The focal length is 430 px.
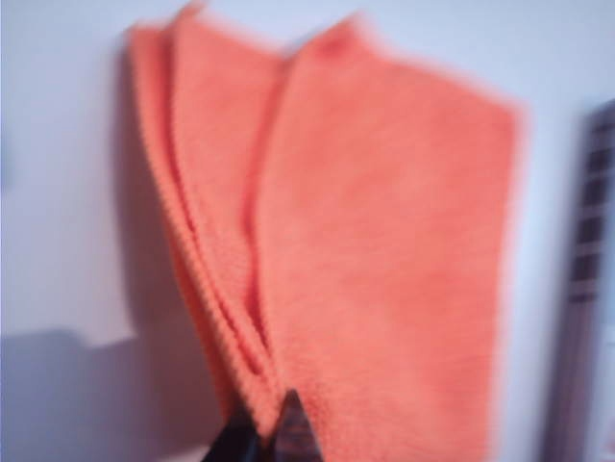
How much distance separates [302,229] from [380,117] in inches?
2.43

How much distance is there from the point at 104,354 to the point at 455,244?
13.7 cm

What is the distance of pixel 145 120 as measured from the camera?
137 mm

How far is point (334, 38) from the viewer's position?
176mm

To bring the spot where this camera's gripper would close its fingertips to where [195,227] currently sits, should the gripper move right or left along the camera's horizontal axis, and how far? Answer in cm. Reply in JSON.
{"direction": "left", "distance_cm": 2.5}

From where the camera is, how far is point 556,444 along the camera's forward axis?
8.08 inches

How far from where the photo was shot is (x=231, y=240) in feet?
0.426

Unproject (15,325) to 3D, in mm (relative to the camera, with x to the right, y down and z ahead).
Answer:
(-85, 26, 124)

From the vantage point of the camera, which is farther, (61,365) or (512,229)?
(512,229)

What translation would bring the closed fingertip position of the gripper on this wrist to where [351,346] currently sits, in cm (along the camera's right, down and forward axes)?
(2.1, -0.1, 4.5)

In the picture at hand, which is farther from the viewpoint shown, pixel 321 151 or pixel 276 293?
pixel 321 151

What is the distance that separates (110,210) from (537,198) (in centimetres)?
20.8

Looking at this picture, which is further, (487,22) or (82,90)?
(487,22)

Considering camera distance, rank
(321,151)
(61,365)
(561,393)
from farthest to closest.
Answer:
(561,393), (321,151), (61,365)

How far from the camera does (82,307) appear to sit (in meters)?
0.132

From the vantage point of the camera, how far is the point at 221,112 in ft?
0.472

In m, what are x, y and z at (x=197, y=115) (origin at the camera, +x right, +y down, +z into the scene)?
(-0.038, -0.037, 0.140)

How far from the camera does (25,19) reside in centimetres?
13.1

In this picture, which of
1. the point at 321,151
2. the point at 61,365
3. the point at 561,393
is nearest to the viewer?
the point at 61,365

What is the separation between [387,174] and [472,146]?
56mm

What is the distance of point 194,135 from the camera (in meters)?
0.138

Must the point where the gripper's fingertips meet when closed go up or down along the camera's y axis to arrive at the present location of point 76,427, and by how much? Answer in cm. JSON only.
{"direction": "down", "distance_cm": 1.9}

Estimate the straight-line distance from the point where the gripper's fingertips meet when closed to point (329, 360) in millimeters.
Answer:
40

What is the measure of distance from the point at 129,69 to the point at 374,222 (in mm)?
98

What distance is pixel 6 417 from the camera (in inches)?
4.73

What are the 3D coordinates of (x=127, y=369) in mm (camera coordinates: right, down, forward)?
(-58, 42, 136)

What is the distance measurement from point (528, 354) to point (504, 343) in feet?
0.062
